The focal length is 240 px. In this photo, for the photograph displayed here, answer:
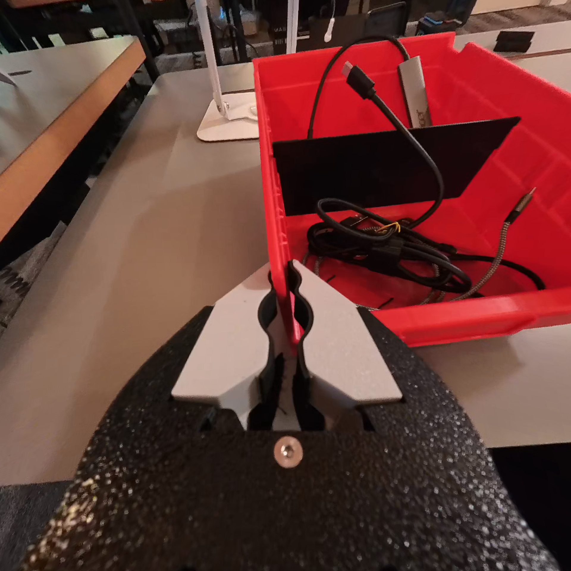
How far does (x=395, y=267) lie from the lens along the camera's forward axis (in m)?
0.190

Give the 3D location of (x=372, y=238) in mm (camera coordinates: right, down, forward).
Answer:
(66, -36, 181)

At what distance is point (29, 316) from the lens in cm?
22.4

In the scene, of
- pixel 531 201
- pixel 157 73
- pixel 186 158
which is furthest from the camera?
pixel 157 73

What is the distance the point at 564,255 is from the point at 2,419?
419 mm

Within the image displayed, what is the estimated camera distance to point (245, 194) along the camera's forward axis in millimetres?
296

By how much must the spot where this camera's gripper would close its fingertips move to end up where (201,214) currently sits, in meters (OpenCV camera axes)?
(-0.099, -0.069, 0.131)

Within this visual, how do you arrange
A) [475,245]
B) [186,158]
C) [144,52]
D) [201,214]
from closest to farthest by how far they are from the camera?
[475,245]
[201,214]
[186,158]
[144,52]

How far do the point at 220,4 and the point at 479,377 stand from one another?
283.7cm

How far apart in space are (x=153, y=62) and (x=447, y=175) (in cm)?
70.3

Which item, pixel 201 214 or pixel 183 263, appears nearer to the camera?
pixel 183 263

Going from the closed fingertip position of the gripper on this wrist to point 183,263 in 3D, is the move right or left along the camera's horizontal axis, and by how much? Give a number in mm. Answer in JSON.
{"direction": "left", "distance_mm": 104}

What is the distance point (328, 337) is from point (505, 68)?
0.923 ft

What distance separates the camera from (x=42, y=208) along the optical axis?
29.0cm

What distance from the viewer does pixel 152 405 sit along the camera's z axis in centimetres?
6.2

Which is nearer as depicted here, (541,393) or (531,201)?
(541,393)

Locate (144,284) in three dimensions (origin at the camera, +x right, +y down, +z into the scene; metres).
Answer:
(-0.138, -0.001, 0.235)

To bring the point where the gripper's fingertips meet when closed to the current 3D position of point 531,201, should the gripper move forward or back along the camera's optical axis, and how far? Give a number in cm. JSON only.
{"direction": "forward", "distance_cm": 3.1}

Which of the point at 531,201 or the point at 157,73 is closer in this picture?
the point at 531,201

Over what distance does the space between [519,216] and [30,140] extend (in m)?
0.489

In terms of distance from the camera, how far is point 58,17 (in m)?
1.320

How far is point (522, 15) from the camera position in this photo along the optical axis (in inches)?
107.08

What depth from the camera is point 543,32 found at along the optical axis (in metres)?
0.509

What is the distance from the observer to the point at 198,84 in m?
0.512

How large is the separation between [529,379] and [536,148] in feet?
0.550

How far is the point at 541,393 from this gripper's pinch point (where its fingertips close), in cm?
18.9

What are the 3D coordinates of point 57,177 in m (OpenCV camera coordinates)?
(-0.296, -0.140, 0.311)
